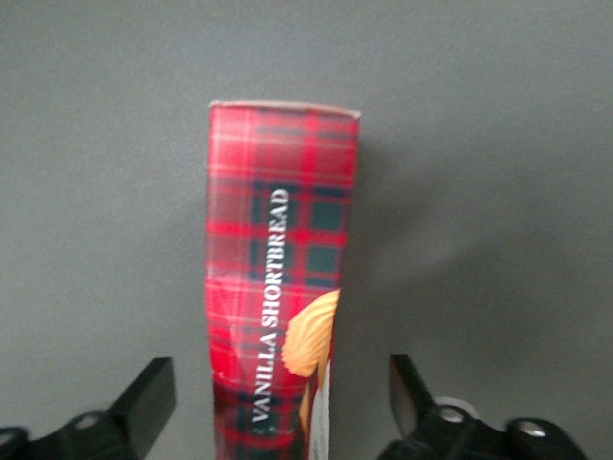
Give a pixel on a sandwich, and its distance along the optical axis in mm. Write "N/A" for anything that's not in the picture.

N/A

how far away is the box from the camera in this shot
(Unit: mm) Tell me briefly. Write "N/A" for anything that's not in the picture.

Maybe 105 millimeters.

